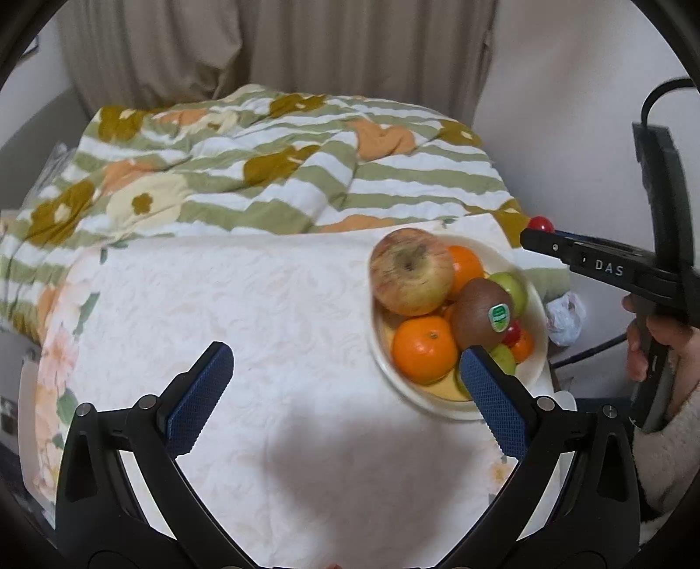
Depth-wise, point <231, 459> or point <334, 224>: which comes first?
point <231, 459>
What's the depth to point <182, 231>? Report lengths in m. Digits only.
0.528
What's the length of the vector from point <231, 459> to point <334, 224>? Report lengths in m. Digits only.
0.469
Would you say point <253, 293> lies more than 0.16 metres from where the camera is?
yes
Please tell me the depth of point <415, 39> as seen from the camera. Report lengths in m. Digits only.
0.875
